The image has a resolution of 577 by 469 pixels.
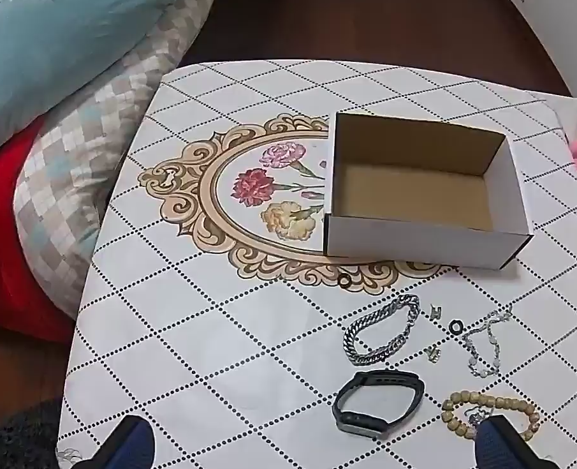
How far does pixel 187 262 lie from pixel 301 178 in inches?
5.75

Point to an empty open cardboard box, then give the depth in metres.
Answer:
(421, 190), 0.394 metres

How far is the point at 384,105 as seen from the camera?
1.521 feet

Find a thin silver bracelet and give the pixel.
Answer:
(485, 344)

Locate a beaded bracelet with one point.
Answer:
[492, 405]

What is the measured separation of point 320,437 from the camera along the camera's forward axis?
28.5 centimetres

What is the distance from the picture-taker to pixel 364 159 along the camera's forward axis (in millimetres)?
411

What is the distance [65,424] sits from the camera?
296 millimetres

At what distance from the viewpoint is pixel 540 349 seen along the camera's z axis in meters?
0.305

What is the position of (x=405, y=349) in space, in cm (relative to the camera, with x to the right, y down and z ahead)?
(10.2, 9.8, 31.6)

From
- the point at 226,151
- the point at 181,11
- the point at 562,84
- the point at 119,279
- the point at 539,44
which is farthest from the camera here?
the point at 539,44

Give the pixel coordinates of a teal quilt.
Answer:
(10,43)

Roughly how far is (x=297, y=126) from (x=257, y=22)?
3.801ft

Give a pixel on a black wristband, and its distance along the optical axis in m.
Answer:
(377,404), 0.295 m

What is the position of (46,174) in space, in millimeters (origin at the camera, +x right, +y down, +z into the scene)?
(-295, -86, 411)

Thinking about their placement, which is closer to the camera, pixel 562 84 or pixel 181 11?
pixel 181 11

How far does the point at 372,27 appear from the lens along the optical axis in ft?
4.338

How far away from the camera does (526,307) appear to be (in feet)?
1.071

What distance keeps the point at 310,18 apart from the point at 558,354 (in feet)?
4.713

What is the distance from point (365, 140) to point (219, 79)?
0.794 ft

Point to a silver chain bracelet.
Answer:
[381, 330]

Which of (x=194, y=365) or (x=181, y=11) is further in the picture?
(x=181, y=11)

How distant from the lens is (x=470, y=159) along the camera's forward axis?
382mm
